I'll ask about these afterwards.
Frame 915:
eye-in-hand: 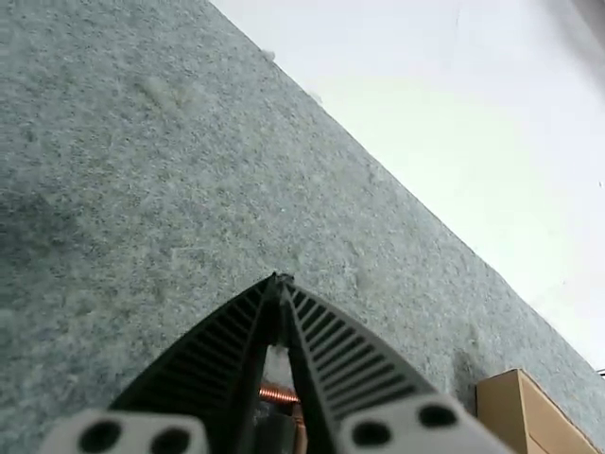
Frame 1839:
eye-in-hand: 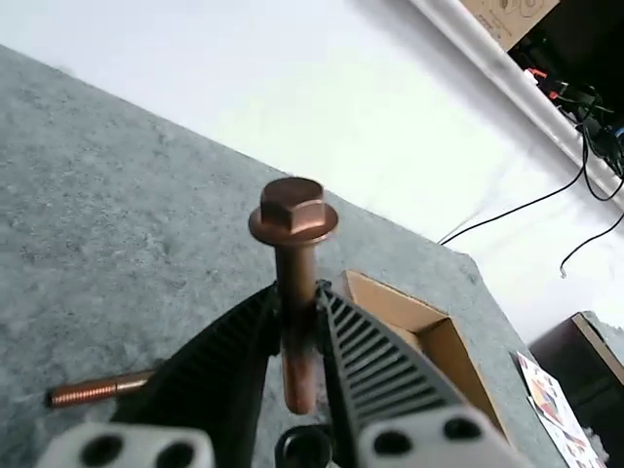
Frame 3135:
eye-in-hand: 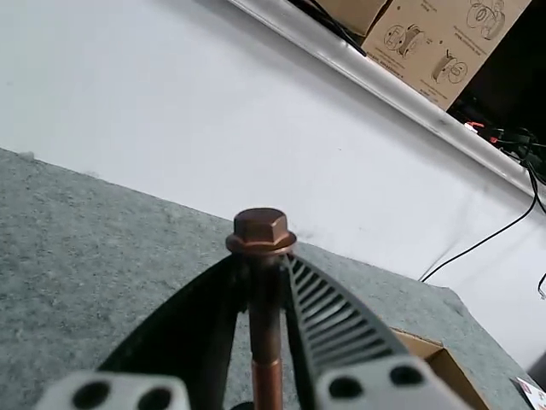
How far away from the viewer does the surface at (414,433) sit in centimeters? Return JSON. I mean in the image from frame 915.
{"answer_cm": 6.9}

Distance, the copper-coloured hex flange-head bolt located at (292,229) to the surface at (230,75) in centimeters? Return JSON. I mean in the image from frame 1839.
{"answer_cm": 41.6}

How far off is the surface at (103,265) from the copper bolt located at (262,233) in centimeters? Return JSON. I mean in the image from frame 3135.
{"answer_cm": 26.3}

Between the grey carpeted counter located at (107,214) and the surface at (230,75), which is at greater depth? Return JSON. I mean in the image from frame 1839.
{"answer": "surface at (230,75)"}

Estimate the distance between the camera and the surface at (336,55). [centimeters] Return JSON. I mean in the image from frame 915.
{"answer_cm": 42.5}

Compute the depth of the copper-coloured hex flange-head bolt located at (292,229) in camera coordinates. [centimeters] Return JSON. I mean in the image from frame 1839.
{"answer_cm": 9.3}

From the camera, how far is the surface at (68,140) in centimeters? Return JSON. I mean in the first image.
{"answer_cm": 22.4}

